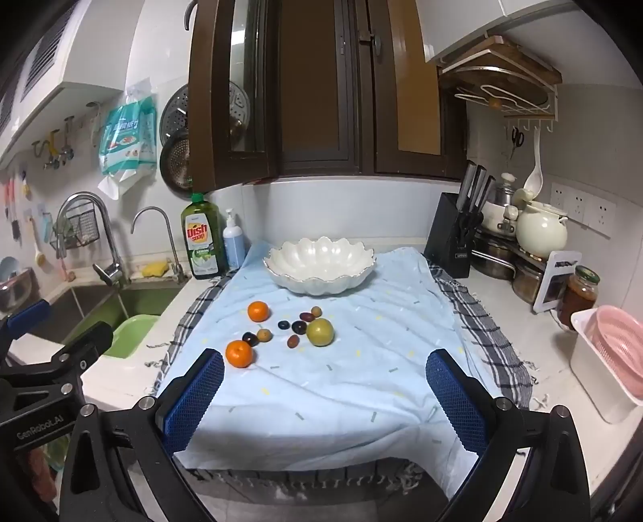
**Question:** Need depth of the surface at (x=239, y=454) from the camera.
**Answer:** Its depth is about 286mm.

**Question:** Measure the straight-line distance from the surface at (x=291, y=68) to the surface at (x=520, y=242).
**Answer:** Estimated: 903mm.

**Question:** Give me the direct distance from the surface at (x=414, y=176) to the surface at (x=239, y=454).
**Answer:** Straight line: 875mm.

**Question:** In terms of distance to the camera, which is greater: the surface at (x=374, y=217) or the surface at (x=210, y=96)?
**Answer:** The surface at (x=374, y=217), I'd say.

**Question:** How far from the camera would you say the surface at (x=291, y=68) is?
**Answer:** About 634mm.

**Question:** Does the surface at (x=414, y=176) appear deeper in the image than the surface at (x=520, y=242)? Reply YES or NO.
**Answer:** YES

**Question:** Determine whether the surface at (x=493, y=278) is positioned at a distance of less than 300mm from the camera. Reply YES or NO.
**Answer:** NO

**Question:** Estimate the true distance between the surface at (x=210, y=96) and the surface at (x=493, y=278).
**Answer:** About 864mm apart.

